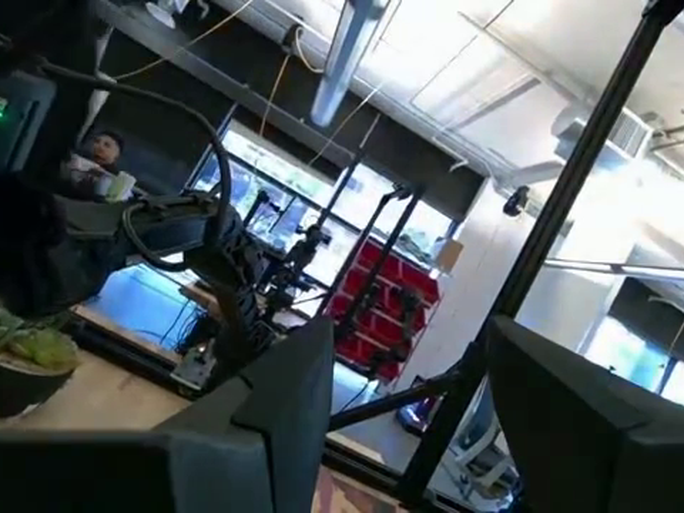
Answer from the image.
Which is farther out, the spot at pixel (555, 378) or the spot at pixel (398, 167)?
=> the spot at pixel (398, 167)
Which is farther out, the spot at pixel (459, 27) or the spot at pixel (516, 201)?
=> the spot at pixel (516, 201)
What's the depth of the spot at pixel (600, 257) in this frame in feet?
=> about 13.1 feet
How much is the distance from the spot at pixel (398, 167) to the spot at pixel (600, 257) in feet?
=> about 6.8 feet
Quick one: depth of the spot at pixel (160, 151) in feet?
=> about 13.9 feet
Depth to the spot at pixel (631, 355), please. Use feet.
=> about 14.4 feet
